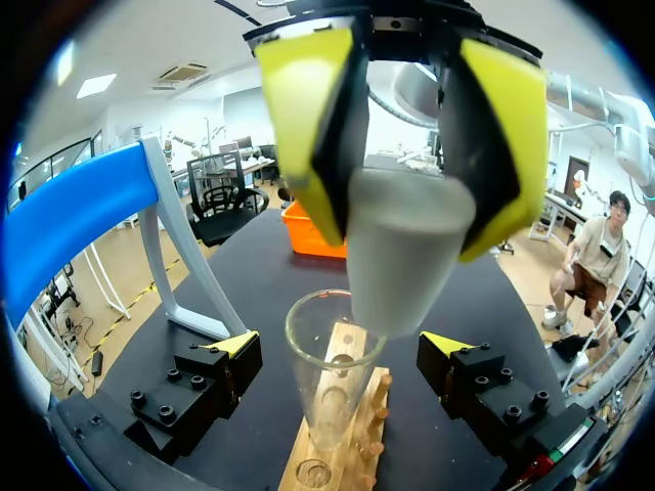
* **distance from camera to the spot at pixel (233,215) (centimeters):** 146
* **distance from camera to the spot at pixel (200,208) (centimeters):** 131
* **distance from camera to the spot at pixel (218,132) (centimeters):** 253
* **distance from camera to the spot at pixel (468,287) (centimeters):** 37
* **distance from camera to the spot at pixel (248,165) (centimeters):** 188
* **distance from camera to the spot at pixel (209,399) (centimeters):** 5
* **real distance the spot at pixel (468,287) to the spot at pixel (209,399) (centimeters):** 44
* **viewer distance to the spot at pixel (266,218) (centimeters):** 63
